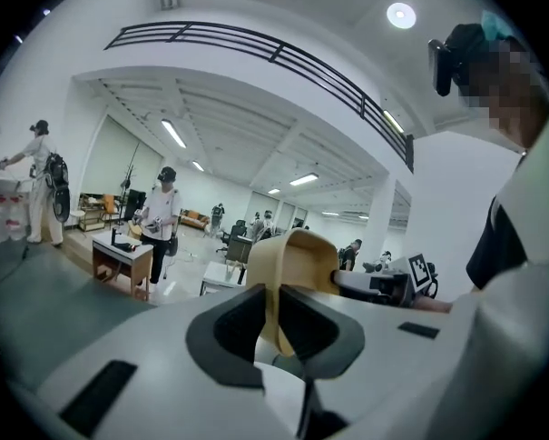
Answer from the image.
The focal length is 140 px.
Question: Can you tell me whether the point at (188, 263) or the point at (201, 254) is closer to the camera?
Answer: The point at (188, 263)

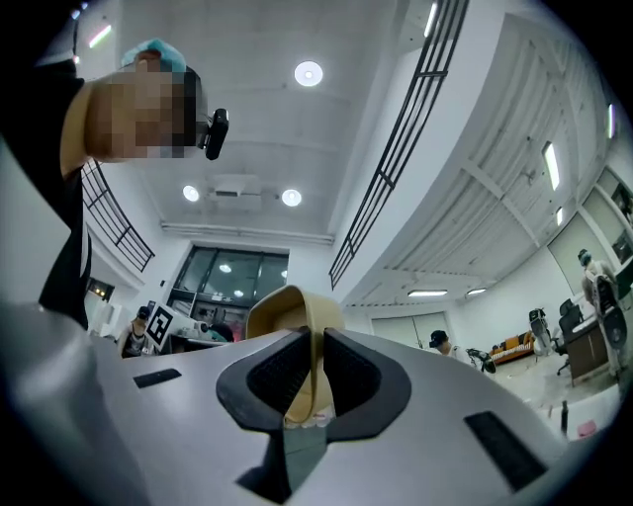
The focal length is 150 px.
Question: Can you tell me whether the point at (358, 266) or the point at (209, 304) is closer to the camera?
Answer: The point at (358, 266)

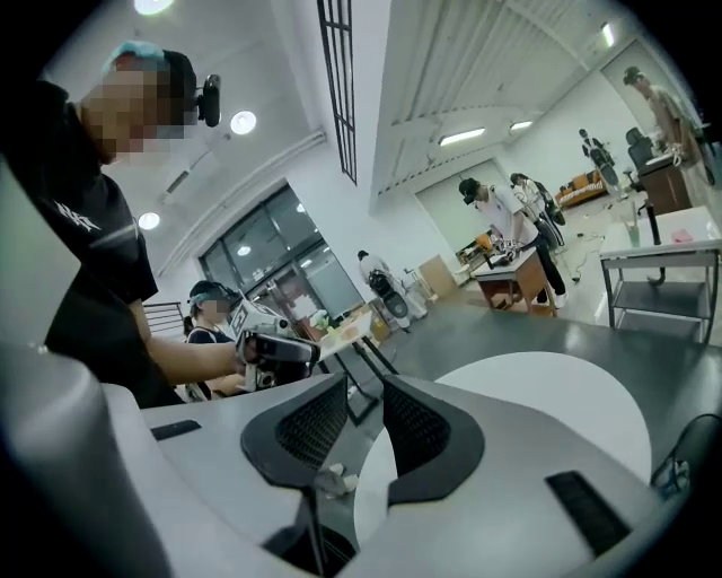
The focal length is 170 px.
Question: Can you tell me whether the point at (332, 351) or the point at (301, 367) is closer to the camera?
Answer: The point at (301, 367)

